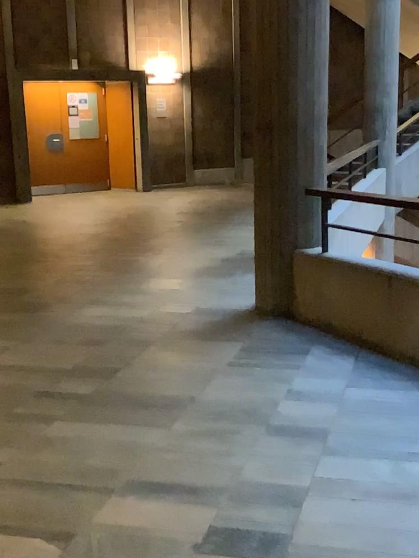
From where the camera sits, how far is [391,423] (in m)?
4.26

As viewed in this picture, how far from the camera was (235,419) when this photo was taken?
14.4ft

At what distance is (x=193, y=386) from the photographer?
4913mm

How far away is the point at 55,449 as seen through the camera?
13.3 feet

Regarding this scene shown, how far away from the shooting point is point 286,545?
310 cm

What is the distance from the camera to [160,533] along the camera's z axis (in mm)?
3226

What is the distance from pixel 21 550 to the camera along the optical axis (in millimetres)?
3108
